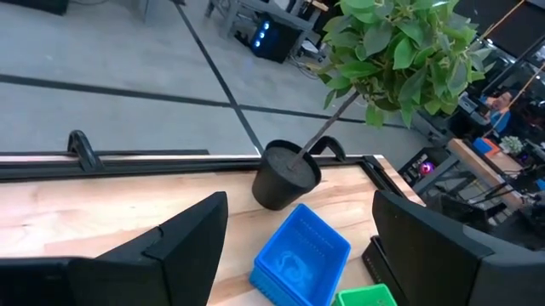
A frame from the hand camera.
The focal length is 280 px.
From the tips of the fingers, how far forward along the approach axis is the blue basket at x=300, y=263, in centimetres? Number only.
28.0

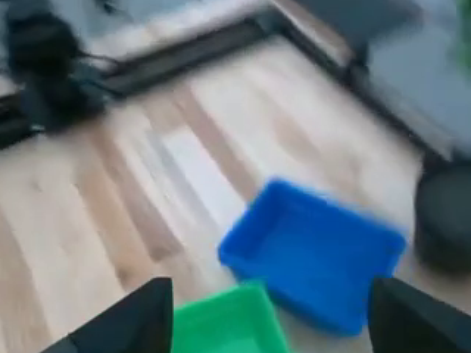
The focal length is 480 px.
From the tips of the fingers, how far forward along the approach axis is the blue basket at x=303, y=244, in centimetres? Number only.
40.0

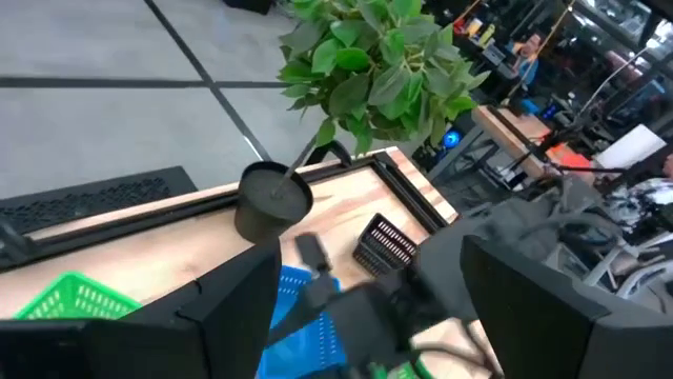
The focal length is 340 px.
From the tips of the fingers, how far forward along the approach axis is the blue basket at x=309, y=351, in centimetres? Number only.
27.9

